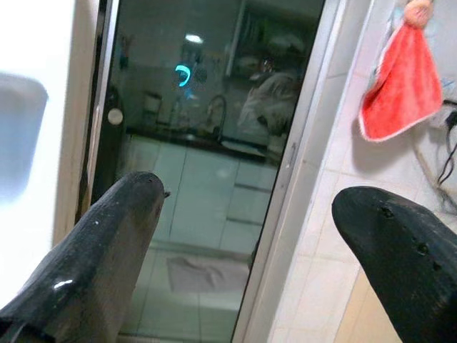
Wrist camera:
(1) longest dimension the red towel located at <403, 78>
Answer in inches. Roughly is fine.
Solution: 9 in
